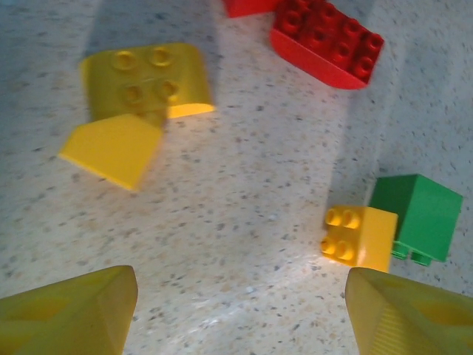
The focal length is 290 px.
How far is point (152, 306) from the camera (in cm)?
14.5
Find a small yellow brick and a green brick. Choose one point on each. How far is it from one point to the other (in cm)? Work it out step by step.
Small yellow brick: pixel (358, 237), depth ≈ 14.1 cm
Green brick: pixel (417, 214), depth ≈ 14.8 cm
Gap across the image ≈ 3.5 cm
Depth gap = 14.8 − 14.1 = 0.7 cm
Straight-line distance = √(gap across the image² + depth gap²) = √(3.5² + 0.7²) = 3.6 cm
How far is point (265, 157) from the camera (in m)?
0.165
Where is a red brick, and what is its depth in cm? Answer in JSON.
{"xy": [325, 41], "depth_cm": 15.6}
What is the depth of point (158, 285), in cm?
14.7
